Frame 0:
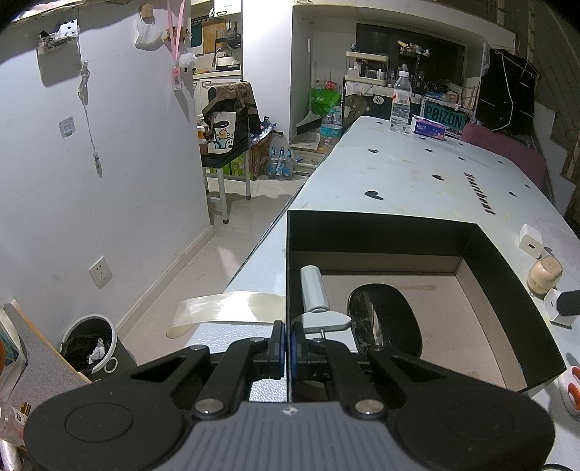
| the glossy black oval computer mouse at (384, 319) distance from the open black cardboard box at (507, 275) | 0.125 m |
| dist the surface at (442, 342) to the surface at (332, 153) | 0.452 m |
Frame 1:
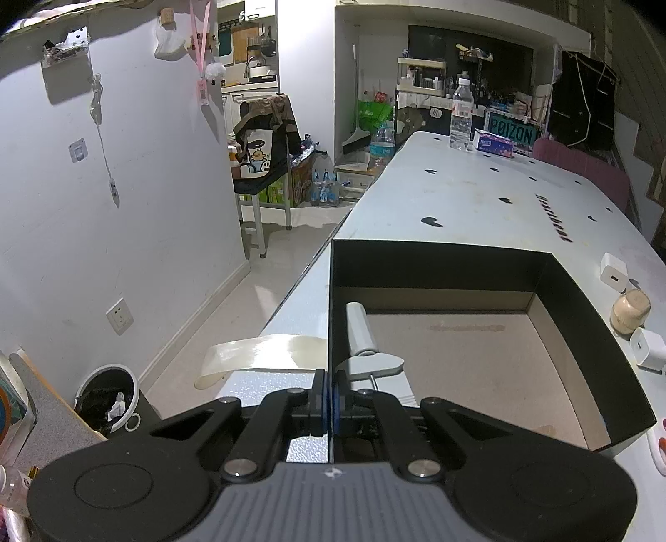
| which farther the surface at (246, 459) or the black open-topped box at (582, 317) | the black open-topped box at (582, 317) |
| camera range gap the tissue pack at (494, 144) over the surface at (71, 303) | 0.119 m |
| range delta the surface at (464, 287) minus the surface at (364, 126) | -1.768 m |
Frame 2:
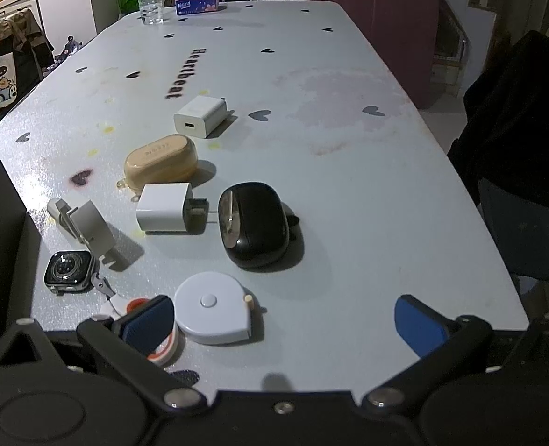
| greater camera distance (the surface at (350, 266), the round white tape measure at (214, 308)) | the surface at (350, 266) |
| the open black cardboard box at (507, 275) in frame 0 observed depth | 0.178 m |
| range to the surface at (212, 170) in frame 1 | 1.069 m |
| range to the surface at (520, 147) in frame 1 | 1.495 m |
